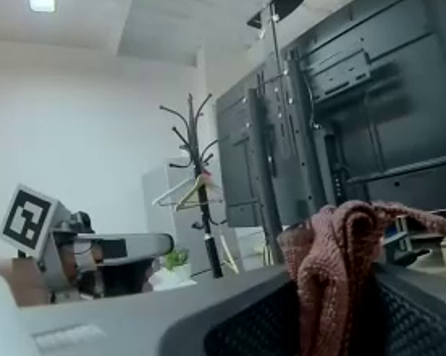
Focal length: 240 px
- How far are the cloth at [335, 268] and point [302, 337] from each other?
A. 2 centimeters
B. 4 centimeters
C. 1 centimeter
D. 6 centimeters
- B
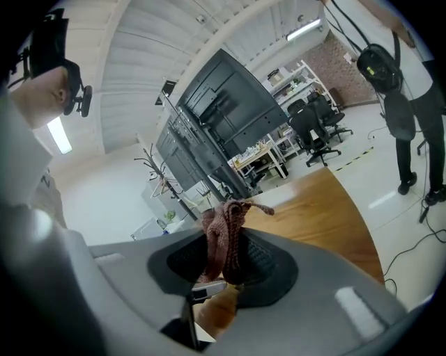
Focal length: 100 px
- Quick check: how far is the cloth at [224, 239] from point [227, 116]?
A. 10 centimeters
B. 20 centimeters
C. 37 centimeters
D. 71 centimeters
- D
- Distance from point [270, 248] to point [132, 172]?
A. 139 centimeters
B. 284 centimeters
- B
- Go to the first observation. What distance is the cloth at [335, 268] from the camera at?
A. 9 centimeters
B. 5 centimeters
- A
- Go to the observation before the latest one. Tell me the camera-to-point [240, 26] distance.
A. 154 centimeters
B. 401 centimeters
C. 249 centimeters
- C
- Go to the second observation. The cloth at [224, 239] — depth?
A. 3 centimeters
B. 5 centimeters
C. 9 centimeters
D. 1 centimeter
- C
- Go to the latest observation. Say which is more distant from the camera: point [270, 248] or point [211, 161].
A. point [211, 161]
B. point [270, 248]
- A
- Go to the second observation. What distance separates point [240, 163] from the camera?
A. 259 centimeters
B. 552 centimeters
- A
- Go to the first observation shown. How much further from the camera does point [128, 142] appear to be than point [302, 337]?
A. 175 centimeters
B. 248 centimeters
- B
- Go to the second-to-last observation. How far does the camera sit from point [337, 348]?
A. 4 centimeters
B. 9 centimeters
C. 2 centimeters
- B
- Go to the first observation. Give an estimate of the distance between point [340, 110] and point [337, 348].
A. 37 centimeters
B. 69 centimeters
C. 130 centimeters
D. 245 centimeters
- B
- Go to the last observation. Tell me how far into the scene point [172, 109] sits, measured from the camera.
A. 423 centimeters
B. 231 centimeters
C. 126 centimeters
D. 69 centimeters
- D
